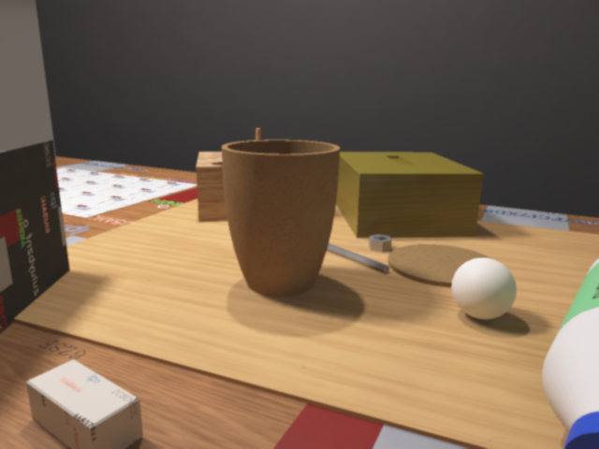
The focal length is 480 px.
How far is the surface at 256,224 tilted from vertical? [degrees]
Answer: 7
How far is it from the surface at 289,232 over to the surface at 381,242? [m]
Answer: 0.145
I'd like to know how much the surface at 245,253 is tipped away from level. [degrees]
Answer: 78
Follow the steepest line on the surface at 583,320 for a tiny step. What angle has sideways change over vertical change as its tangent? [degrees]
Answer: 50
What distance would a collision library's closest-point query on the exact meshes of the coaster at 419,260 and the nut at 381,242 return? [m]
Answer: 0.007
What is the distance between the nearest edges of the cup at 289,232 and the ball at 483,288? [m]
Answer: 0.089
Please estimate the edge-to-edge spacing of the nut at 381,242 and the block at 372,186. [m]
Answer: 0.020
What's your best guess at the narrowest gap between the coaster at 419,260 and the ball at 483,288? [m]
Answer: 0.028
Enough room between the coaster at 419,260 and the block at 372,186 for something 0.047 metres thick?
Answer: No.
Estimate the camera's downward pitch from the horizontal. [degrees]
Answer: 16
